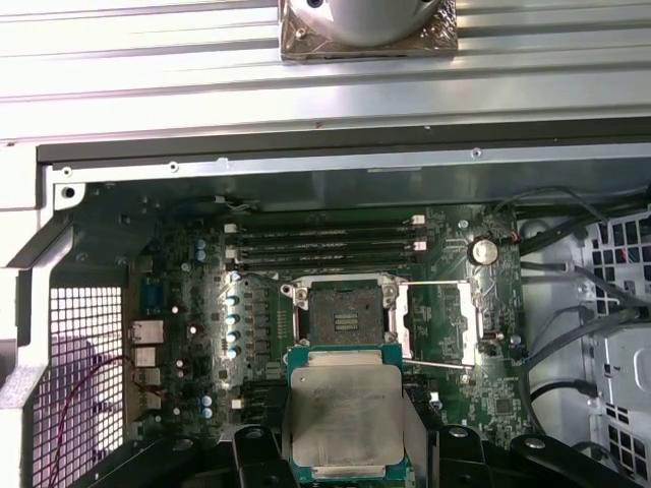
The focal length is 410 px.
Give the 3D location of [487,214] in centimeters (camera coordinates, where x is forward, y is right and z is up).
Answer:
(32.8, 13.4, 2.8)

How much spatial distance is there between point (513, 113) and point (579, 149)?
0.631 ft

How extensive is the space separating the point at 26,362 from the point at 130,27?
0.319m

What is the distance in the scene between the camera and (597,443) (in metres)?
0.316

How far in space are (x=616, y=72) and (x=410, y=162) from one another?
30.3cm

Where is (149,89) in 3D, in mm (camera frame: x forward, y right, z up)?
(367, -159, 145)

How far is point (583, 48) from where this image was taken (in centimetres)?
35.9

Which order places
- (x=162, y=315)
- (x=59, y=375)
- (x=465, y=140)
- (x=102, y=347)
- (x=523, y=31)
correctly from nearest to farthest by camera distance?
(x=465, y=140), (x=59, y=375), (x=102, y=347), (x=162, y=315), (x=523, y=31)

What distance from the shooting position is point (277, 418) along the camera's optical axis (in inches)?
4.99

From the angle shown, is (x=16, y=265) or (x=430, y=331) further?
(x=430, y=331)

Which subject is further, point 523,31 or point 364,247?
point 523,31

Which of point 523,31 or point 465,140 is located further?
point 523,31

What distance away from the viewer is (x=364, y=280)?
0.324 metres

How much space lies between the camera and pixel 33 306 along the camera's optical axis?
0.644 ft

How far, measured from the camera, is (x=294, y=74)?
0.366 metres

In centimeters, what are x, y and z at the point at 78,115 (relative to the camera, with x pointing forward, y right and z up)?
(36.2, -22.1, 12.1)

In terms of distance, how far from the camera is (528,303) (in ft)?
1.101

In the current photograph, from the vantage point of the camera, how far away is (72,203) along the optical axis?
18.7 cm

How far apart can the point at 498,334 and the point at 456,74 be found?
0.229m

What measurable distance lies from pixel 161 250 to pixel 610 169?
0.319 meters

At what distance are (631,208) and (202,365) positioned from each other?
1.135 ft

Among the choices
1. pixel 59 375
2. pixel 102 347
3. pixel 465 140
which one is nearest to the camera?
pixel 465 140

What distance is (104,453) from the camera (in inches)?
10.22
